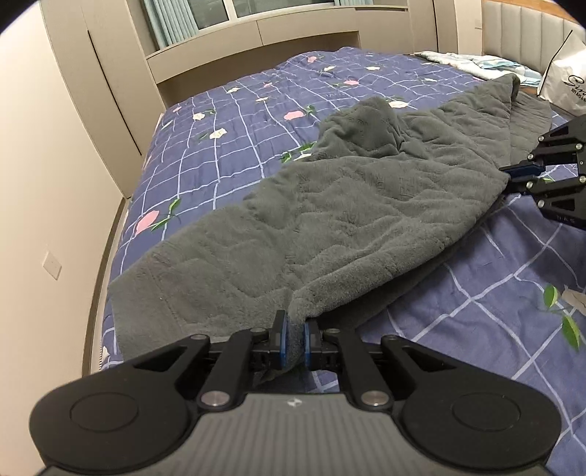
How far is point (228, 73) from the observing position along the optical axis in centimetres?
148.9

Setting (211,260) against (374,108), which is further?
(374,108)

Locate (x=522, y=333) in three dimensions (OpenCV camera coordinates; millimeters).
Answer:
(160, 56, 137)

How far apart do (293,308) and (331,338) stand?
0.05 metres

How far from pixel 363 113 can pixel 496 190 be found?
16.0cm

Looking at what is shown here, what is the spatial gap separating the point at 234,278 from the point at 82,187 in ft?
4.82

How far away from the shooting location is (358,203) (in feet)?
0.71

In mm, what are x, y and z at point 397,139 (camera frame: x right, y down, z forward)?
(114, -130, 274)

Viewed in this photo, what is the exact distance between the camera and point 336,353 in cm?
9.6

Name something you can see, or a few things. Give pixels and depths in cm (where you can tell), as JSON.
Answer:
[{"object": "bedspread", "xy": [227, 121], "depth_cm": 57.0}, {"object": "white bag", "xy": [564, 77]}, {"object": "grey pants", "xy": [329, 219], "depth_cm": 21.0}]

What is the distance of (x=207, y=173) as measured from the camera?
15.52 inches

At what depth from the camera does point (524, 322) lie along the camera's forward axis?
0.14 meters

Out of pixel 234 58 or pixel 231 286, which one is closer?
pixel 231 286

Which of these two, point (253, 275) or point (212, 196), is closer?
point (253, 275)

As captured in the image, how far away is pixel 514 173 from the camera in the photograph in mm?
202

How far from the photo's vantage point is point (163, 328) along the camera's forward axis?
0.559 ft

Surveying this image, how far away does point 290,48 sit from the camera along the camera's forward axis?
144.5cm

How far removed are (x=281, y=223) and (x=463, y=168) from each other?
18.6cm
